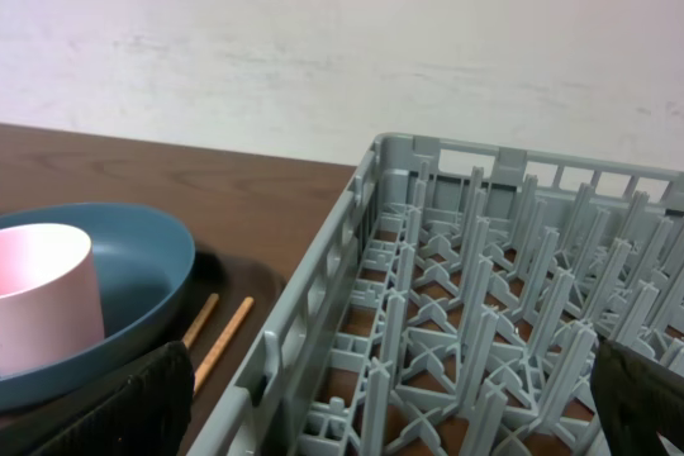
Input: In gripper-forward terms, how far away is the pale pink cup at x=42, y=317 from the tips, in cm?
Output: Roughly 11.3 cm.
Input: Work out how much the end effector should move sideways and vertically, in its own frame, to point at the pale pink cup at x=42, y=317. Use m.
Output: It's 0.192 m to the left and 0.070 m down in the gripper's frame.
